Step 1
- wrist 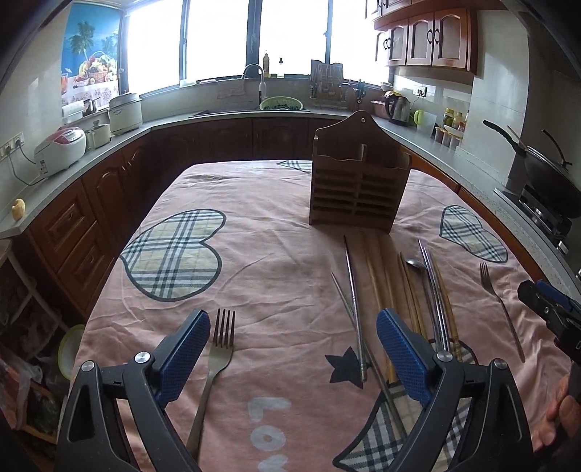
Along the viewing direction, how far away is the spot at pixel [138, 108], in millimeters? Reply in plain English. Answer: It's 1162 mm away.
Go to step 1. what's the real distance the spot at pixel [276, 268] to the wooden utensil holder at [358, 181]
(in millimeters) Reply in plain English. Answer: It comes to 182 mm.
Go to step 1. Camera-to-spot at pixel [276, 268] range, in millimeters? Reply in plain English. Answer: That's 301 mm.
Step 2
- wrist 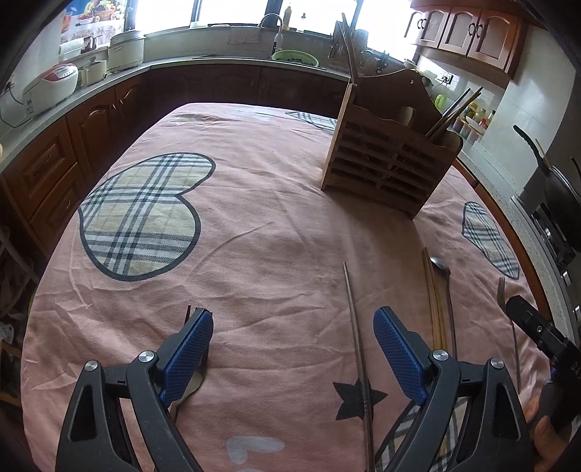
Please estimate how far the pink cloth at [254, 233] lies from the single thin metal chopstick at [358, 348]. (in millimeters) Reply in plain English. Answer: Best guess: 145 mm.
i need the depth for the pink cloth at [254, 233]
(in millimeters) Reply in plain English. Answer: It's about 222 mm away.
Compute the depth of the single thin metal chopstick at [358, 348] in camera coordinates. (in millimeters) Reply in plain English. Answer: Estimated at 170 mm.
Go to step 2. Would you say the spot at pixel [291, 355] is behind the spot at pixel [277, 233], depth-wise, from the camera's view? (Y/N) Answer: N
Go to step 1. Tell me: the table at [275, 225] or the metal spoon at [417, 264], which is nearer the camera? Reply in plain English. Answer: It looks like the metal spoon is nearer.
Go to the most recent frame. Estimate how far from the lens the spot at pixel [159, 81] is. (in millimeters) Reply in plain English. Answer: Approximately 937 mm.
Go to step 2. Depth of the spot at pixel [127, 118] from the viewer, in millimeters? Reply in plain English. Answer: Roughly 881 mm from the viewpoint.
